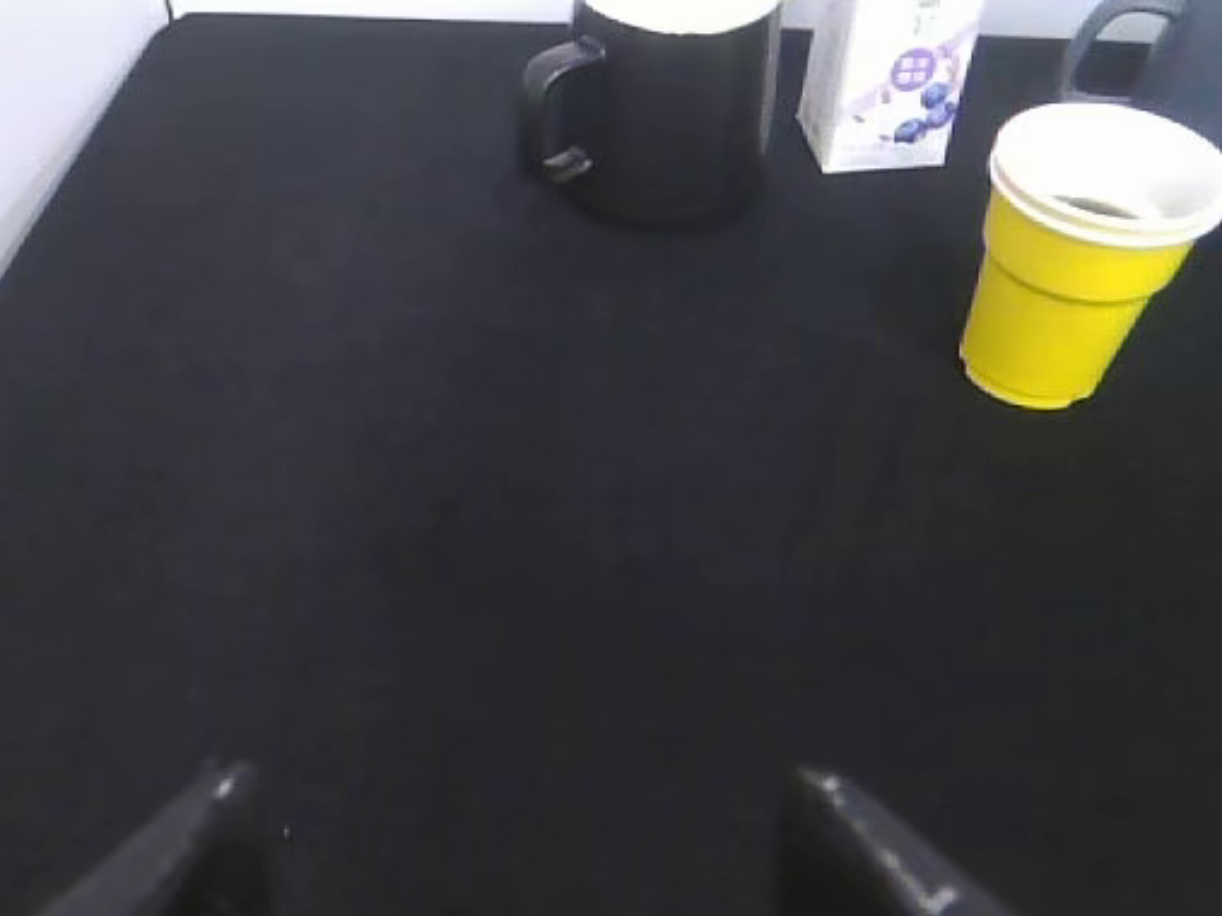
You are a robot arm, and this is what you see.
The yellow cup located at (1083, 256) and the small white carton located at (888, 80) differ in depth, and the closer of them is the yellow cup.
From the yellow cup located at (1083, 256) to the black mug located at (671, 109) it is 16.9 centimeters.
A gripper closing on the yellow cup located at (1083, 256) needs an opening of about 6.4 centimeters.
